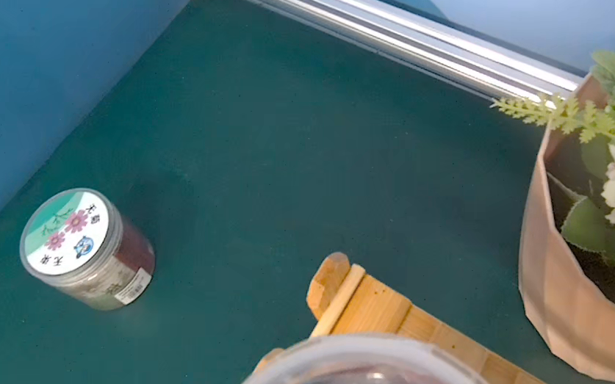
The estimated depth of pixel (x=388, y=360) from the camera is 3.8 inches.
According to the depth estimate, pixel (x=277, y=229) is 20.2 inches from the camera.
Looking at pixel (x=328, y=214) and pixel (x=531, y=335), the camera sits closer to pixel (x=531, y=335).
